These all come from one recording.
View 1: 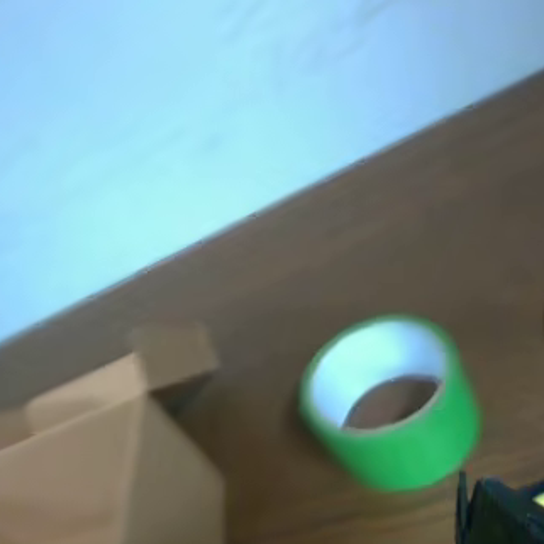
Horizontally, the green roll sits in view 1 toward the right.
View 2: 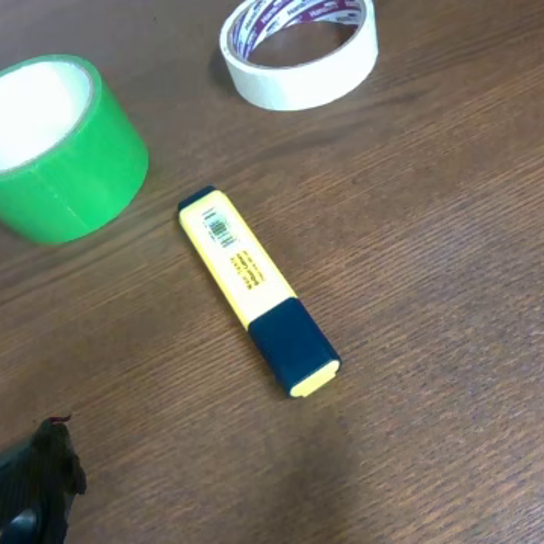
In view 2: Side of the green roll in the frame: left.
